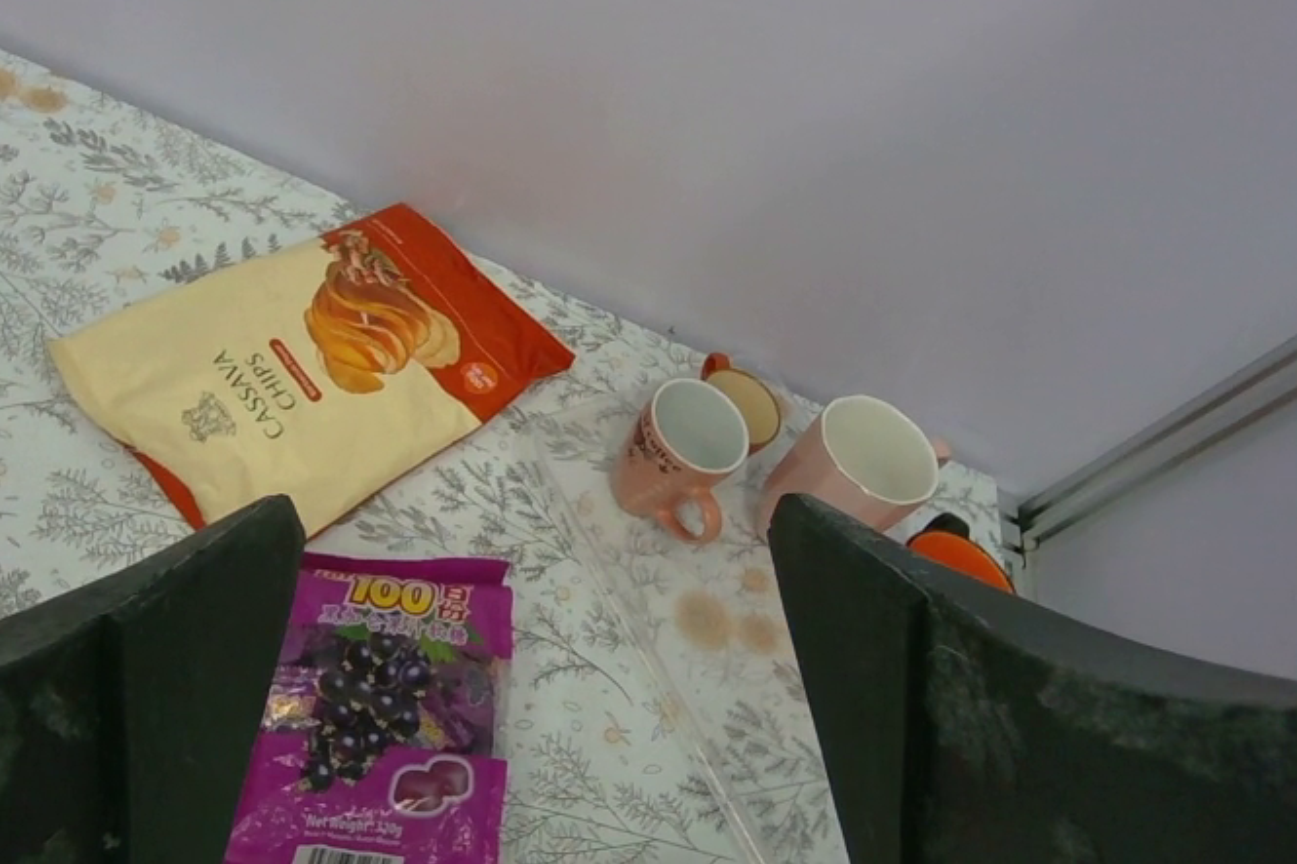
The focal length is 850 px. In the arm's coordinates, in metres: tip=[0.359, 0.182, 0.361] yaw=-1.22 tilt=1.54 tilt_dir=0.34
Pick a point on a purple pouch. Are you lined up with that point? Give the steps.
Purple pouch: pixel (377, 779)
Going straight down, the gripper lands at: (360, 838)
Offset right in the image ≈ 0.004 m
Offset up in the image ≈ 0.024 m
Image right, in the arm's axes = (cos(yaw), sin(yaw)) = (cos(-1.22), sin(-1.22)) = (0.344, -0.939)
Image up, in the arm's axes = (-sin(yaw), cos(yaw)) = (0.939, 0.344)
Move = offset right × image right + offset up × image up = 0.004 × (0.344, -0.939) + 0.024 × (0.939, 0.344) = (0.024, 0.004) m
New position = tip + move = (0.359, 0.182) + (0.024, 0.004) = (0.383, 0.186) m
Length of the move = √(0.024² + 0.004²) = 0.024 m
Lined up (within 0.02 m)? 0.024 ≥ 0.02, so no
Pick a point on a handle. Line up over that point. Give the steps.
Handle: pixel (699, 496)
Going straight down, the gripper lands at: (360, 838)
Offset right in the image ≈ 0.180 m
Offset up in the image ≈ 0.200 m
Image right, in the arm's axes = (cos(yaw), sin(yaw)) = (cos(-1.22), sin(-1.22)) = (0.344, -0.939)
Image up, in the arm's axes = (-sin(yaw), cos(yaw)) = (0.939, 0.344)
Move = offset right × image right + offset up × image up = 0.180 × (0.344, -0.939) + 0.200 × (0.939, 0.344) = (0.250, -0.100) m
New position = tip + move = (0.359, 0.182) + (0.250, -0.100) = (0.609, 0.082) m
Length of the move = √(0.250² + (-0.100)²) = 0.269 m
Lined up already (within 0.02 m)? 0.269 ≥ 0.02, so no
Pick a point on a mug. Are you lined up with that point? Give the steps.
Mug: pixel (677, 424)
Going straight down, the gripper lands at: (360, 838)
Offset right in the image ≈ 0.174 m
Offset up in the image ≈ 0.258 m
Image right, in the arm's axes = (cos(yaw), sin(yaw)) = (cos(-1.22), sin(-1.22)) = (0.344, -0.939)
Image up, in the arm's axes = (-sin(yaw), cos(yaw)) = (0.939, 0.344)
Move = offset right × image right + offset up × image up = 0.174 × (0.344, -0.939) + 0.258 × (0.939, 0.344) = (0.302, -0.075) m
New position = tip + move = (0.359, 0.182) + (0.302, -0.075) = (0.661, 0.107) m
Length of the move = √(0.302² + (-0.075)²) = 0.311 m
Lined up (within 0.02 m)? 0.311 ≥ 0.02, so no
